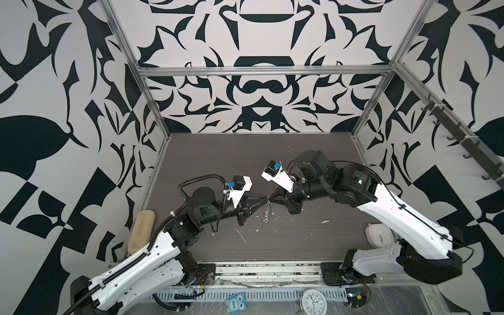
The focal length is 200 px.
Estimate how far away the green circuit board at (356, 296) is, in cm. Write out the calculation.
True size: about 6.9 cm
Endpoints: (346, 298), (366, 295)
Size in the image = sqrt((366 - 346)^2 + (298 - 295)^2) = 20 px
Depth = focal length * true size / size in the image = 200 * 6.9 / 20 = 69.0 cm
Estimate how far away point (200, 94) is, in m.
1.074
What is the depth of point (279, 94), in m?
1.057
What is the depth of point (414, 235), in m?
0.402
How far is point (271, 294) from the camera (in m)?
0.714
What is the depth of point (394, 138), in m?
0.969
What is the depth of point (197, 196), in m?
0.502
